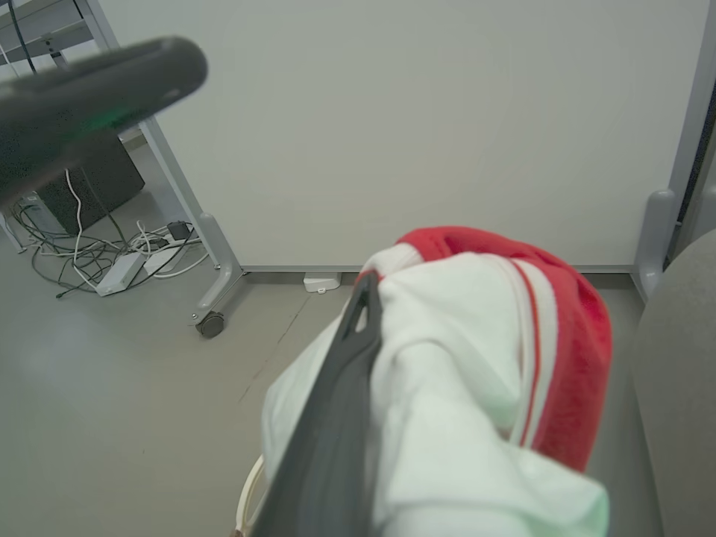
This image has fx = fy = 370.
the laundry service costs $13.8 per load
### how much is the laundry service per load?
$13.8

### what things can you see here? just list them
red and white cloth, gripper fingers, white board on a wheeled stand, cables, dark box, grey floor

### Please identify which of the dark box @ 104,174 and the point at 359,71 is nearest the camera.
the point at 359,71

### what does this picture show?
a dark gripper up close to a bundled red and white cloth, with a big white board on a wheeled frame behind it.

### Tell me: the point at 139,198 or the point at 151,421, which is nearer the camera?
the point at 151,421

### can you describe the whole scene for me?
a crumpled white and red cloth is right in front of the camera, next to dark grey gripper fingers. behind it there's a large white panel on a metal frame with wheels, standing on a grey floor. off to the left, a tangle of cables lies on the floor near a dark box.

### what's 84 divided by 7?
12

